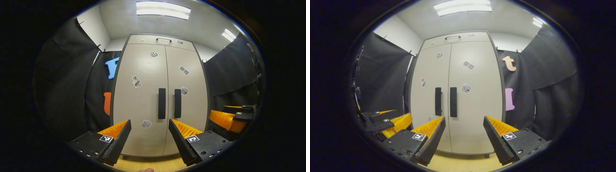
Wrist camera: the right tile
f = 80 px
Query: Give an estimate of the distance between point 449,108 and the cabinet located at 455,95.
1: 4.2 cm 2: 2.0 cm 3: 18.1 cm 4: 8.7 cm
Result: 4
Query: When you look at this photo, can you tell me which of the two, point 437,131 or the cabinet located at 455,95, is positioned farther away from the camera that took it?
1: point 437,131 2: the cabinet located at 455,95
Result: 2
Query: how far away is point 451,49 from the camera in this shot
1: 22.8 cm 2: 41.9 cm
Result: 2
